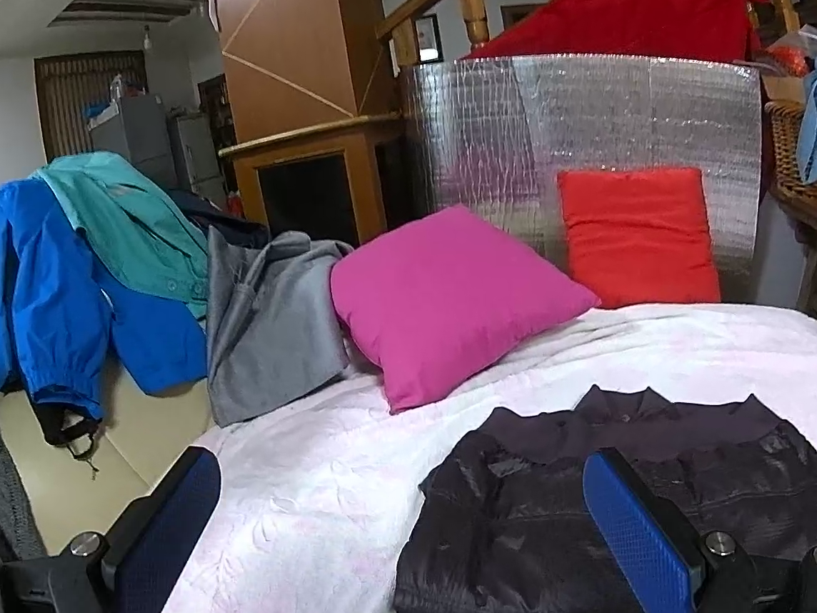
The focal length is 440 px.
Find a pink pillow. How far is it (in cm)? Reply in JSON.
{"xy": [443, 294], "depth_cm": 72.1}
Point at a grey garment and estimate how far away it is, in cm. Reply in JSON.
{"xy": [273, 326], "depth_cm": 80.2}
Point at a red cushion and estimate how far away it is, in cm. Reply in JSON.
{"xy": [638, 239], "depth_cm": 94.1}
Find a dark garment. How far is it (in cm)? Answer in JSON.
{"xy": [503, 555], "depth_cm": 35.7}
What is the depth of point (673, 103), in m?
0.881
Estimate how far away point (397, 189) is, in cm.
119.5
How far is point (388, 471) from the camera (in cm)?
56.2
